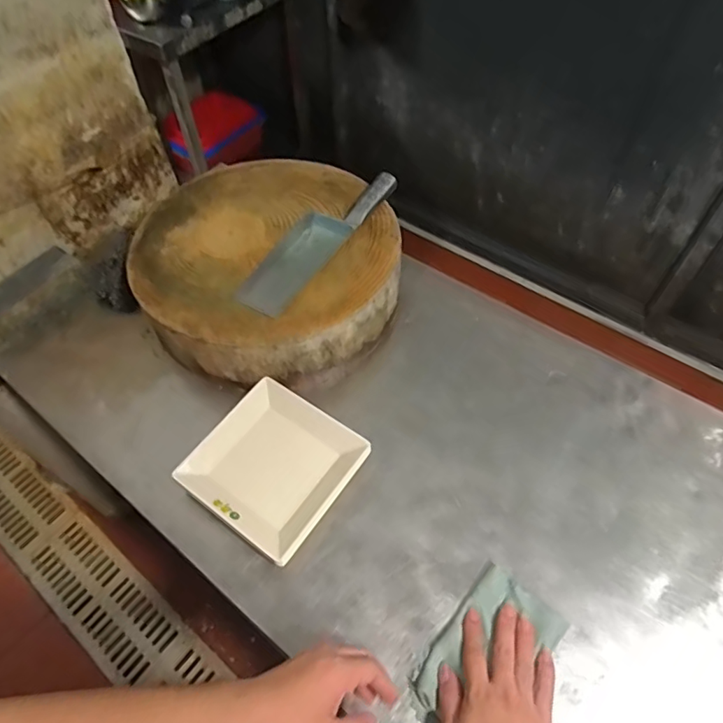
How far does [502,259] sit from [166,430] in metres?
1.668

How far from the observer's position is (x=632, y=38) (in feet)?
4.844

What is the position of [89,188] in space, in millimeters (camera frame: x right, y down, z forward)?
(-497, -316, 948)

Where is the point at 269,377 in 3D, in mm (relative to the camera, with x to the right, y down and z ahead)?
(-134, 22, 769)

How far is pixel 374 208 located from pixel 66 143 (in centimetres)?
52.6

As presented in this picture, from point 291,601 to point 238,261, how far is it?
48.0 cm

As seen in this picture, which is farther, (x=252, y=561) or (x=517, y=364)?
(x=517, y=364)

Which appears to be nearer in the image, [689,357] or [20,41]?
[20,41]

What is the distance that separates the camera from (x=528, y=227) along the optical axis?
1978 mm

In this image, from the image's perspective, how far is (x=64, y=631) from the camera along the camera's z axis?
1438 mm

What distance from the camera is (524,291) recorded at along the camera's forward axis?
215.7 centimetres

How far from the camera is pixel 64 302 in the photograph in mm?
901

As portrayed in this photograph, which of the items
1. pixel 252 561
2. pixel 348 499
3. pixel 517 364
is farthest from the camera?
pixel 517 364

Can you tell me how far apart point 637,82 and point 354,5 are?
91.9cm

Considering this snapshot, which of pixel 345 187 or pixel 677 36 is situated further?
pixel 677 36

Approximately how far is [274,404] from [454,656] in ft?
1.249

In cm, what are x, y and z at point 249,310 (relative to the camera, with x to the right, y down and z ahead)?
(-15.3, -7.0, 72.1)

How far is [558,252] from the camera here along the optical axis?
1.984 meters

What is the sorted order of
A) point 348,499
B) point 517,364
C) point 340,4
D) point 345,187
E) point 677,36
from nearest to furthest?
point 348,499 → point 517,364 → point 345,187 → point 677,36 → point 340,4

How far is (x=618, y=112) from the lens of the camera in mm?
1600

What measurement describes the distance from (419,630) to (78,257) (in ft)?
2.858

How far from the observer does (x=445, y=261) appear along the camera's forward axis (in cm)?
218.6

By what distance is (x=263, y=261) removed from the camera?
31.63 inches
